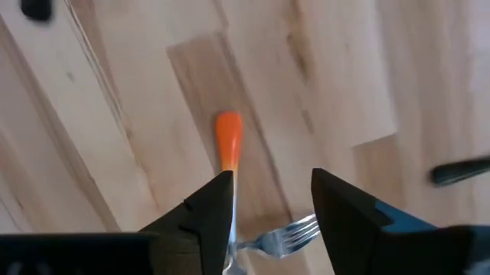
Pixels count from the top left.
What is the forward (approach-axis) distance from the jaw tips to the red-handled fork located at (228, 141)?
Around 5.8cm
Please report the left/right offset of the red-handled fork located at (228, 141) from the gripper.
2.4cm left
